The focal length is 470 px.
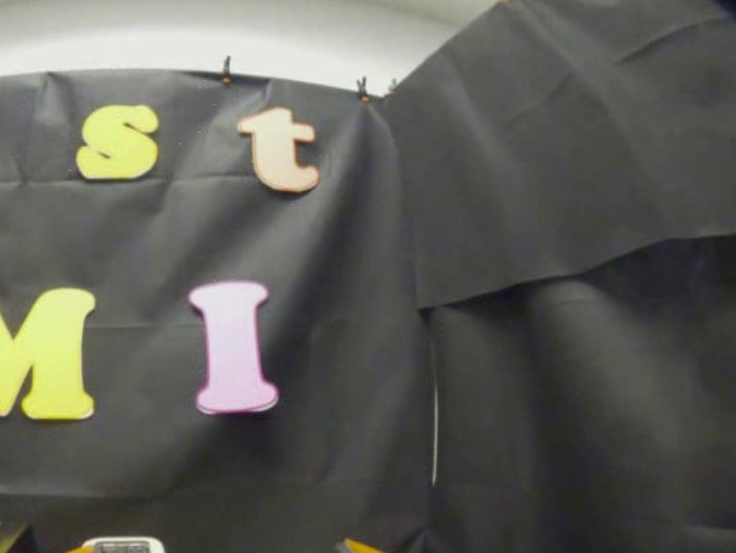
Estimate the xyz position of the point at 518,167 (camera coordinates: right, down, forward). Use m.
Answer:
(0.310, -0.248, 0.855)

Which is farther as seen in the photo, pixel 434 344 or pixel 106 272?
pixel 434 344

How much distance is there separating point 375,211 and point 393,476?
69.9cm

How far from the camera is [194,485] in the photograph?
760 millimetres

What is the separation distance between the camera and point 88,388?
74.3cm

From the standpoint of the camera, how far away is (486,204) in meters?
0.930

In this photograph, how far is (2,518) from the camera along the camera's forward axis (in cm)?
55.3

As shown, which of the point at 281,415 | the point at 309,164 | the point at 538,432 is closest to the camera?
the point at 538,432

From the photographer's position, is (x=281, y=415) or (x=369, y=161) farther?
(x=369, y=161)

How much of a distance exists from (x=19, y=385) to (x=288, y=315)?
58.4cm

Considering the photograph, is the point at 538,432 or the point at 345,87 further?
the point at 345,87

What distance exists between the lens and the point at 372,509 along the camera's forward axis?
88.3cm

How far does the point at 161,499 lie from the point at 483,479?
0.648 metres

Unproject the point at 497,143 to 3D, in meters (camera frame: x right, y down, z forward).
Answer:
(0.288, -0.317, 0.904)

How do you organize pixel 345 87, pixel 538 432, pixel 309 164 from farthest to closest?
pixel 345 87, pixel 309 164, pixel 538 432

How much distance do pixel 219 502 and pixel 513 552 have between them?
23.65 inches

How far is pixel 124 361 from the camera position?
79.4 centimetres

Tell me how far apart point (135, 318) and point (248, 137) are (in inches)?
23.38

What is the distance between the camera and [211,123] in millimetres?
1090

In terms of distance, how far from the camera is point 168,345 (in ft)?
2.761

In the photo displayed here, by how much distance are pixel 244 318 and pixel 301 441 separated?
0.313 meters

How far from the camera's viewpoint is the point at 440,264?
3.395ft

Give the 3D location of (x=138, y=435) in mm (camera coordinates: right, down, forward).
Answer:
(-430, 342, 748)
